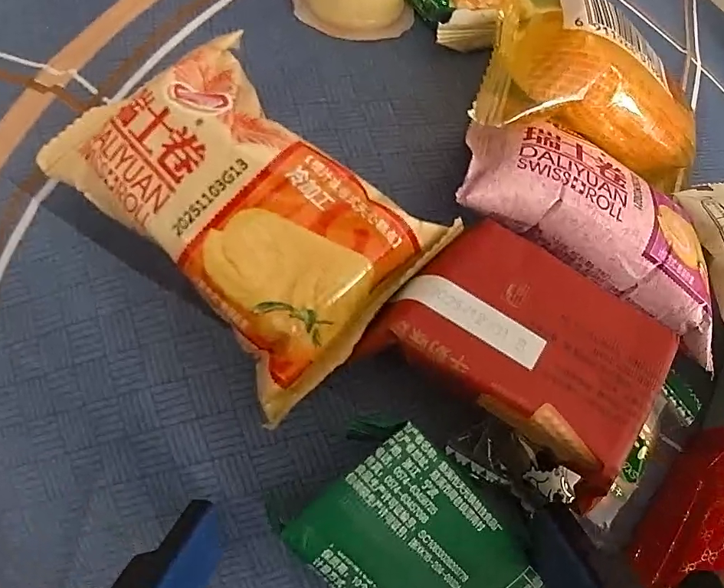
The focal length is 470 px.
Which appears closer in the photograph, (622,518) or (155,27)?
(622,518)

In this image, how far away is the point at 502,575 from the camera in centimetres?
9.2

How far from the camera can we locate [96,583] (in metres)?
0.102

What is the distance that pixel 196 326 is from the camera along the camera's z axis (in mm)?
128

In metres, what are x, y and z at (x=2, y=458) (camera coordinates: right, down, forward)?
(-0.110, 0.044, 0.106)

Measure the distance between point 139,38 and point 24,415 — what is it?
0.142m

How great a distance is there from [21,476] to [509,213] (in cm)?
16.0

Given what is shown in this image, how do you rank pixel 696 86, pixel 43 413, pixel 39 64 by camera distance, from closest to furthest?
1. pixel 43 413
2. pixel 39 64
3. pixel 696 86

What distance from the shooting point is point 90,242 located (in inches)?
5.04

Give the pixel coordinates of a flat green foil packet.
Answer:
(411, 567)

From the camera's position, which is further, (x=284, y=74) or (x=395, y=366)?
(x=284, y=74)

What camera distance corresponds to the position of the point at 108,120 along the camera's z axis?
0.109 m

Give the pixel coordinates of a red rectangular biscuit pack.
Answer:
(548,338)

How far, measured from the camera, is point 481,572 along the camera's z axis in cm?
9.2

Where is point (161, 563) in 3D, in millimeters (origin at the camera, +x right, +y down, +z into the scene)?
(-40, 51, 75)

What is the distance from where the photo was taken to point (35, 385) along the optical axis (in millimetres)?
114

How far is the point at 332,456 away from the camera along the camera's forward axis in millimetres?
125

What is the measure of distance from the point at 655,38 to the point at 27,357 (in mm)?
336

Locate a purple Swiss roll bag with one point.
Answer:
(587, 215)

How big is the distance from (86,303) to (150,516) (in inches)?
2.55
